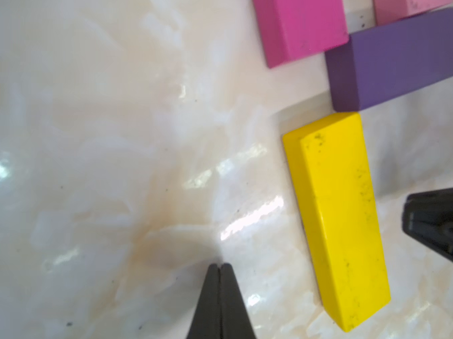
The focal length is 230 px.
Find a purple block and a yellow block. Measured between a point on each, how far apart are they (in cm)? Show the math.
Purple block: at (399, 57), depth ≈ 9.5 cm
Yellow block: at (326, 151), depth ≈ 8.9 cm
Difference across the image ≈ 5.0 cm
Depth difference = 9.5 - 8.9 = 0.6 cm
Total distance = √(difference across the image² + depth difference²) = √(5.0² + 0.6²) = 5.0 cm
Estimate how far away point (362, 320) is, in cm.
10.4
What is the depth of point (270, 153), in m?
0.10
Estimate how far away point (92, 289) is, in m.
0.08
